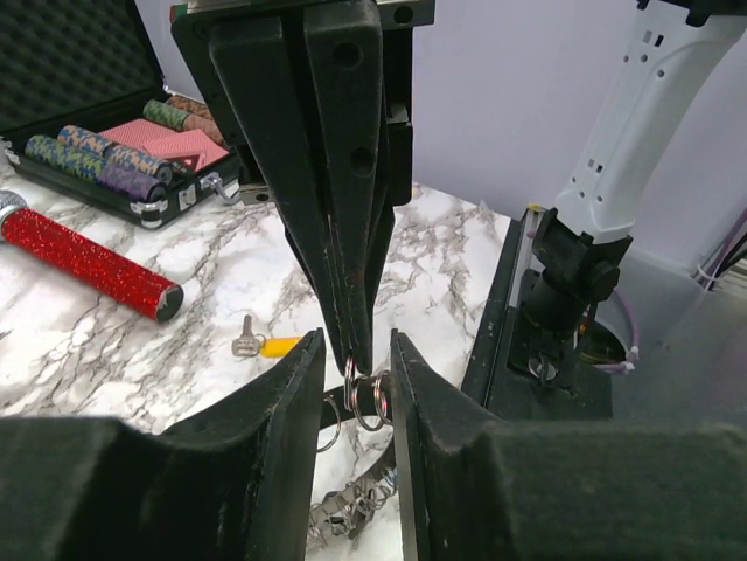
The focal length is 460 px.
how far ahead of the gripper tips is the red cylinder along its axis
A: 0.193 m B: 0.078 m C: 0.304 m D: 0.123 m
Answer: A
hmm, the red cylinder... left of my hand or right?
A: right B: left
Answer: B
